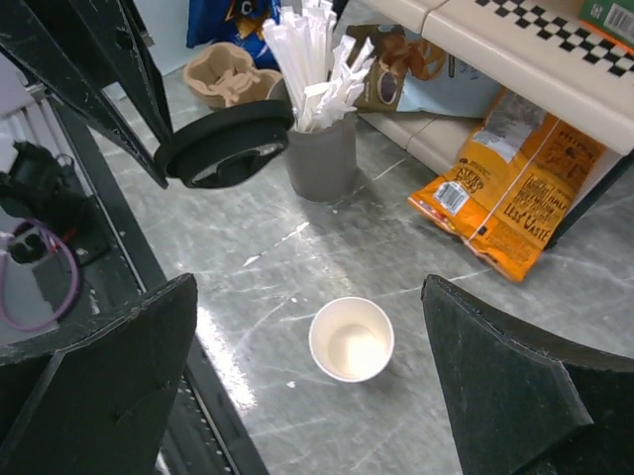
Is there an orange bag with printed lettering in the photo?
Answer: Yes, there is an orange bag with printing on it.
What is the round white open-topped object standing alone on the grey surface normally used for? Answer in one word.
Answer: Drinking
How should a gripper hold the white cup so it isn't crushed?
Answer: Grip its sides gently
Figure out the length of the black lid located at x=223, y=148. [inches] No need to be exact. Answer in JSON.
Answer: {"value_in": 3}
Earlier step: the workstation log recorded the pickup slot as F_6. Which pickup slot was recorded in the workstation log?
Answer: Slot F_6
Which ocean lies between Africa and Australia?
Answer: The Indian Ocean lies between Africa and Australia.
